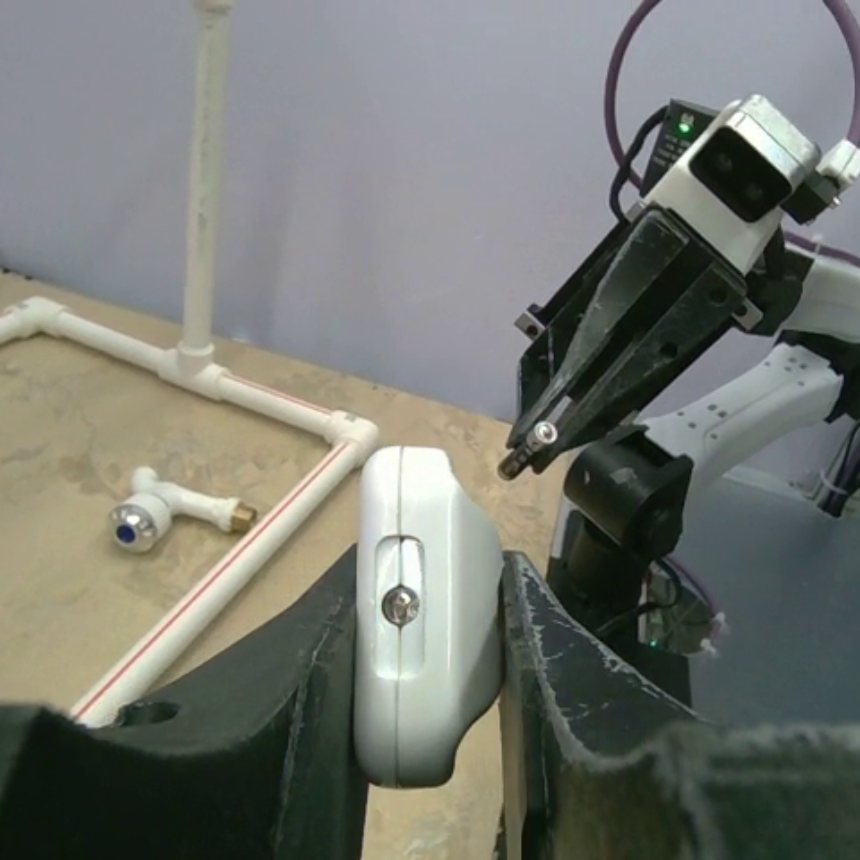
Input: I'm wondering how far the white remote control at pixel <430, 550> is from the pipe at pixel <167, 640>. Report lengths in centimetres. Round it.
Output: 43
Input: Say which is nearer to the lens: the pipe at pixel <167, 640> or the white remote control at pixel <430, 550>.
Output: white remote control
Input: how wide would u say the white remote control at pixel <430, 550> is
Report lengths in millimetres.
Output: 20
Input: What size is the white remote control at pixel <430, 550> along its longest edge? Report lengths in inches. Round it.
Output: 2
